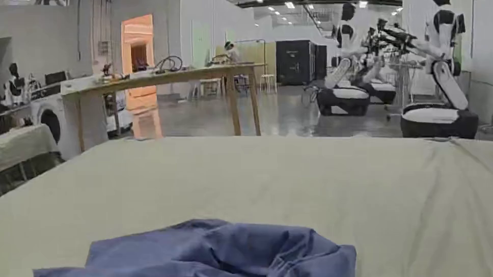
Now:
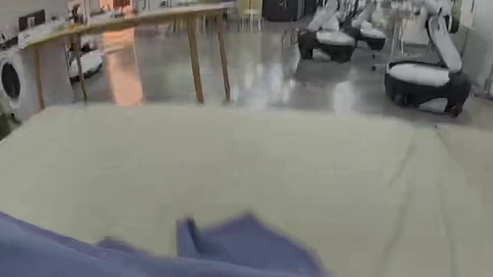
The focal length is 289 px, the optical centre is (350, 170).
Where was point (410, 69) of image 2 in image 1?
[422, 112]
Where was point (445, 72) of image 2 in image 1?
[454, 111]
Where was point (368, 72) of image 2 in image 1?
[384, 122]
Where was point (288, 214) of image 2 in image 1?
[348, 195]
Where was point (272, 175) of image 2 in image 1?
[330, 176]
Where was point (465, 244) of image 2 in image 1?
[483, 204]
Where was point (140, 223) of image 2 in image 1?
[231, 206]
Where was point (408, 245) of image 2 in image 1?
[441, 206]
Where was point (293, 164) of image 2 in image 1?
[344, 170]
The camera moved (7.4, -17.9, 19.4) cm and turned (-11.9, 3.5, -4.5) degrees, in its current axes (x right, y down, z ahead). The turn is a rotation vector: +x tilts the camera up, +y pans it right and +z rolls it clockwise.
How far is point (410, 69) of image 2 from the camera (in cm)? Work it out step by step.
In image 1: (422, 112)
Lens distortion: too large to triangulate
Estimated depth ≈ 225.6 cm
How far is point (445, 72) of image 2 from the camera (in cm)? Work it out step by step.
In image 1: (454, 111)
Lens distortion: too large to triangulate
Estimated depth ≈ 222.0 cm
